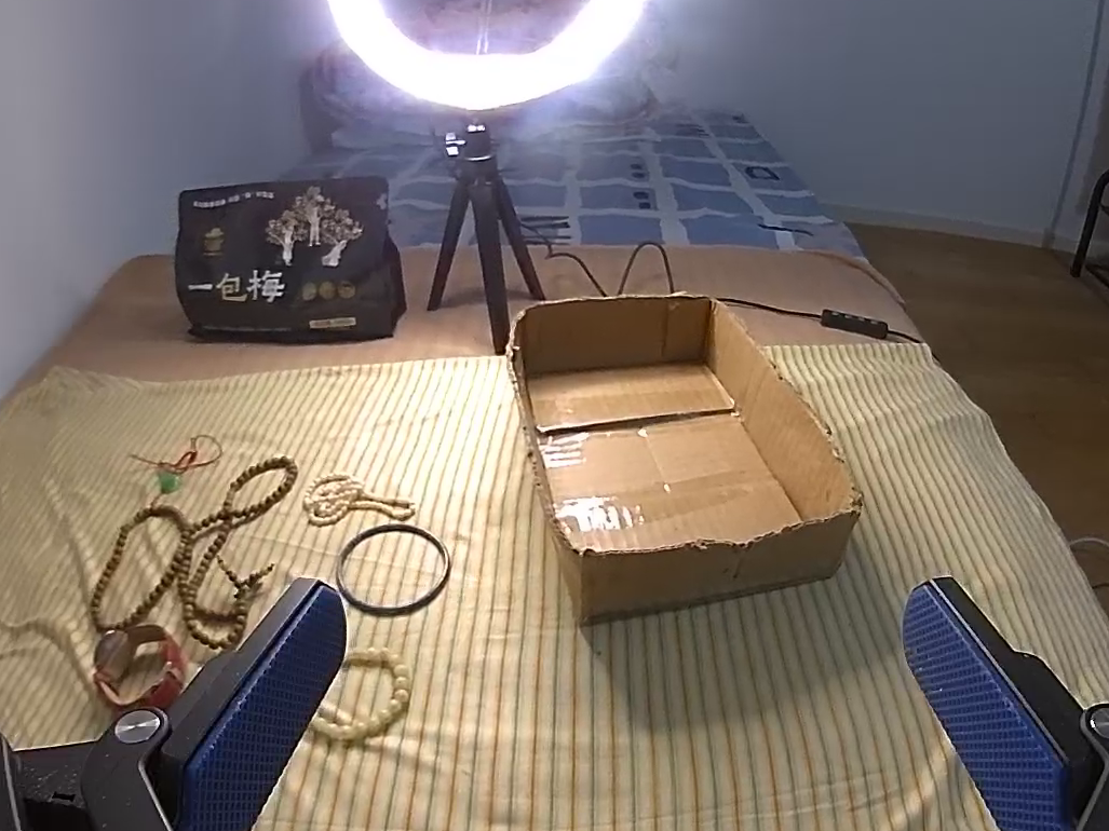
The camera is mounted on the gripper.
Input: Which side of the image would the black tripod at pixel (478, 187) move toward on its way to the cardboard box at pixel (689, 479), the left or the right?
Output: Right.
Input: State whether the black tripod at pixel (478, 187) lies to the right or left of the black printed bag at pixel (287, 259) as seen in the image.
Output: Right.
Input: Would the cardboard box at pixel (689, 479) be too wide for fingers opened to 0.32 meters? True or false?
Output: False.
